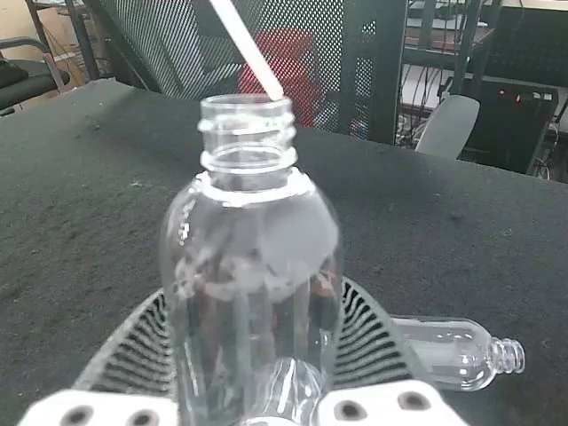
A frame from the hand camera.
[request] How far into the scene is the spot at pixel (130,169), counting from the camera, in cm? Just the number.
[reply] 51
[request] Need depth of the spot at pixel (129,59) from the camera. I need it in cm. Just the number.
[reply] 80
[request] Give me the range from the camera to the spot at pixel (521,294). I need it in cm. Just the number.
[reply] 32
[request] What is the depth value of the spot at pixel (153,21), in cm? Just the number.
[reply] 72
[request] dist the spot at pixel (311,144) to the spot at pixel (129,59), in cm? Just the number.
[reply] 48
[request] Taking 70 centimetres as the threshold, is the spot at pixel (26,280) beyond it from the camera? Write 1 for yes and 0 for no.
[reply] 0
